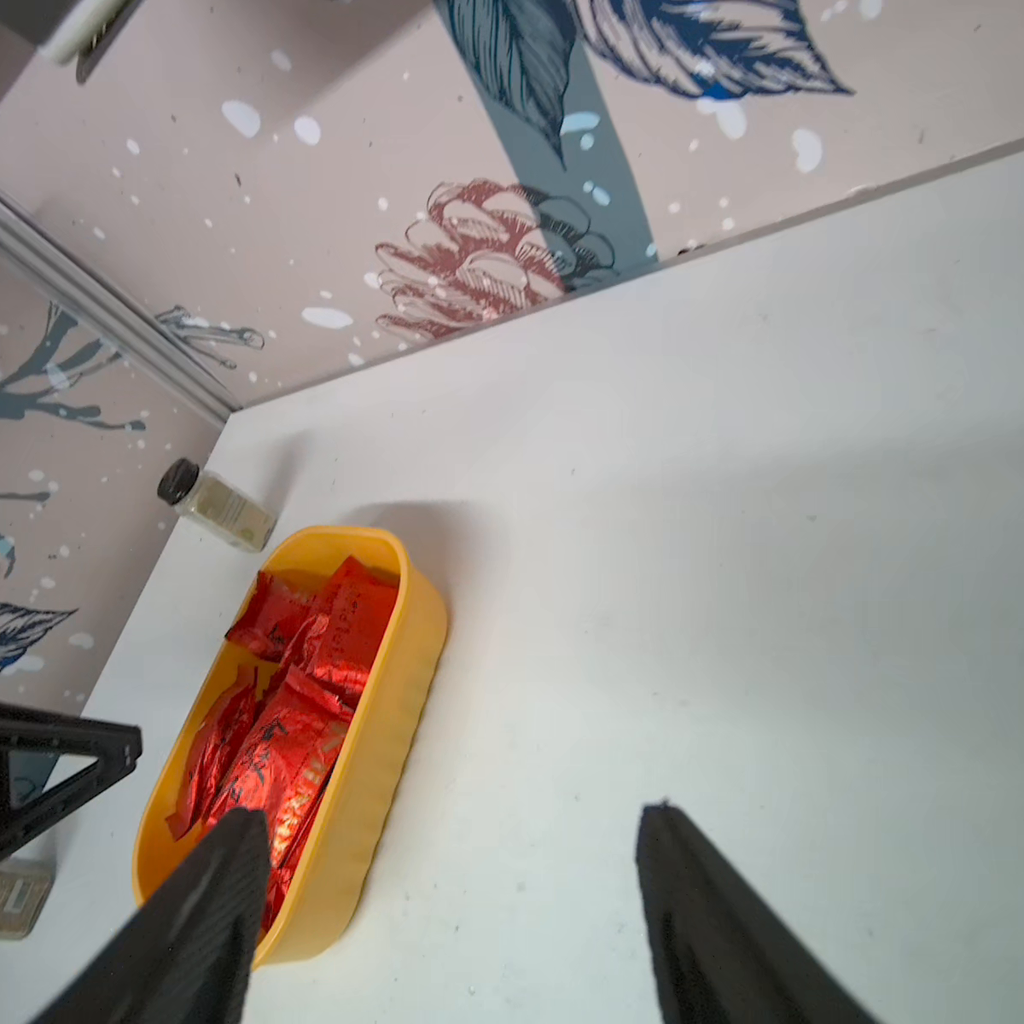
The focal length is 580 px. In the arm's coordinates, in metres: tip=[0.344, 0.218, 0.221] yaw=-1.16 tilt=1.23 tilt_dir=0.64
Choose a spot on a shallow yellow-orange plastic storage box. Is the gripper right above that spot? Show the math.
Shallow yellow-orange plastic storage box: pixel (339, 847)
Where the gripper would land: (728, 947)
Gap right in the picture ≈ -0.183 m
Gap up in the picture ≈ 0.045 m
Picture right, in the arm's axes = (cos(yaw), sin(yaw)) = (cos(-1.16), sin(-1.16)) = (0.399, -0.917)
Picture up, in the arm's axes = (-sin(yaw), cos(yaw)) = (0.917, 0.399)
Move = gap right * picture right + gap up * picture up = -0.183 * (0.399, -0.917) + 0.045 * (0.917, 0.399) = (-0.032, 0.186) m
New position = tip + move = (0.344, 0.218) + (-0.032, 0.186) = (0.312, 0.404) m
Length of the move = sqrt((-0.032)^2 + 0.186^2) = 0.189 m
Lined up (within 0.02 m)? 0.189 >= 0.02, so no
